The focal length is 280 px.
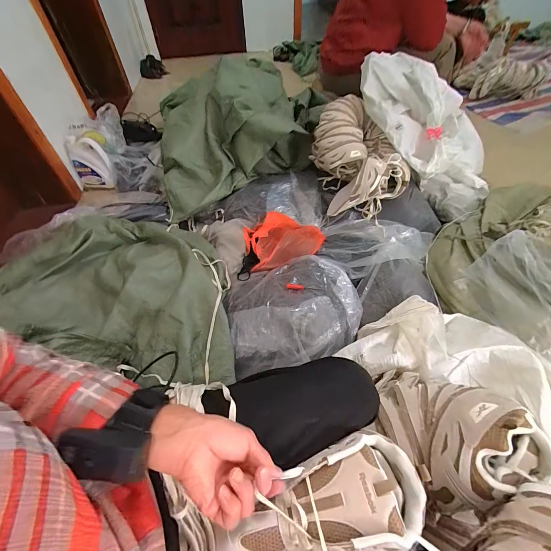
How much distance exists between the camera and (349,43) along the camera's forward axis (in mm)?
1304

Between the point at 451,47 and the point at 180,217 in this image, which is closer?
the point at 180,217

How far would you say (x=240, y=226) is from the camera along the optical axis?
0.951 meters

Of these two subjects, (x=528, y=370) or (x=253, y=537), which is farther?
(x=528, y=370)

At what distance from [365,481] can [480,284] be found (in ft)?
2.301

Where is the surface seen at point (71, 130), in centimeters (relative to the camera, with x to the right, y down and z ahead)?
(-92.8, -65.9, 127.4)

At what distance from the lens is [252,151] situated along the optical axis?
1054 mm

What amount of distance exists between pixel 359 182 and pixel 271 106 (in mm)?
630

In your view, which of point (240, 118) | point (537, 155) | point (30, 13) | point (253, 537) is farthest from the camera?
point (537, 155)

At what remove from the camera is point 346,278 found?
0.808 metres

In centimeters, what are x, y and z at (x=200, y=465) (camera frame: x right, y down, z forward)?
(-6.7, 17.0, 25.1)

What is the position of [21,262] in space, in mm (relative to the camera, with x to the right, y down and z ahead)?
(-740, -38, 815)

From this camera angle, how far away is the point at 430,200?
1.137 metres

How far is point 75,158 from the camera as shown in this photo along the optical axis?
129.4cm

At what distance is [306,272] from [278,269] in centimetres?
10.3

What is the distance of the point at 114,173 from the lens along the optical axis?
4.422ft

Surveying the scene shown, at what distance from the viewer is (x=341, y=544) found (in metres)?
0.281

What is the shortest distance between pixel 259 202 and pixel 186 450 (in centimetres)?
86.3

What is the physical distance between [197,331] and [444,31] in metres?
1.585

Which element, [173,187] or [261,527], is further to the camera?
[173,187]

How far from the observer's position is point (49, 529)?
15.4 cm

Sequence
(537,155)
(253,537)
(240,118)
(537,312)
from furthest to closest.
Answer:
1. (537,155)
2. (240,118)
3. (537,312)
4. (253,537)

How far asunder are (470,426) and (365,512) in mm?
170
